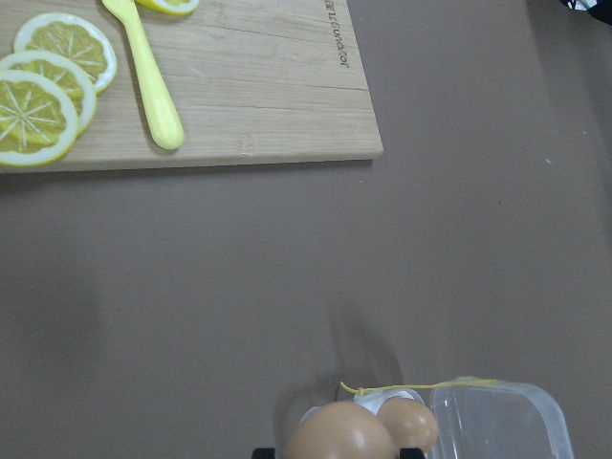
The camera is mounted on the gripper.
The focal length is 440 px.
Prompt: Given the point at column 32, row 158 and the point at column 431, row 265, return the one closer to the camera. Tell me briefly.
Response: The point at column 32, row 158 is the nearer one.

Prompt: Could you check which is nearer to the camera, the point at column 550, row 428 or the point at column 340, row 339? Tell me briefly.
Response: The point at column 550, row 428 is nearer the lens.

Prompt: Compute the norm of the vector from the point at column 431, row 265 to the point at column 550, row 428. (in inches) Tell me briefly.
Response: It's about 7.6 inches.

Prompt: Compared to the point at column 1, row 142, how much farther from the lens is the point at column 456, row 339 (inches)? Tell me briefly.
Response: The point at column 456, row 339 sits 7.4 inches further back.

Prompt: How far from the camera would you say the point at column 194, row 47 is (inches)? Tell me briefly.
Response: The camera is 13.2 inches from the point at column 194, row 47.

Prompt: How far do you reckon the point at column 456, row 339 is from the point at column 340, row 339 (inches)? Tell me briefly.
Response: roughly 5.5 inches

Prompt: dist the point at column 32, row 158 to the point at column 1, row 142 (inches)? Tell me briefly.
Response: It comes to 0.7 inches.

